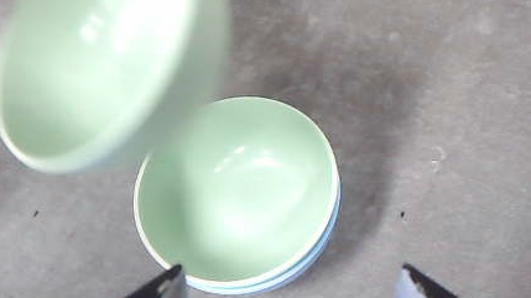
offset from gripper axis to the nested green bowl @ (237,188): 4.2 centimetres left; 9.5 centimetres down
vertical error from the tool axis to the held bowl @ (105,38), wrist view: 2.5 centimetres up
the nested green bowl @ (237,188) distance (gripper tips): 29.7 centimetres
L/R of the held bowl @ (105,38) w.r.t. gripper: left
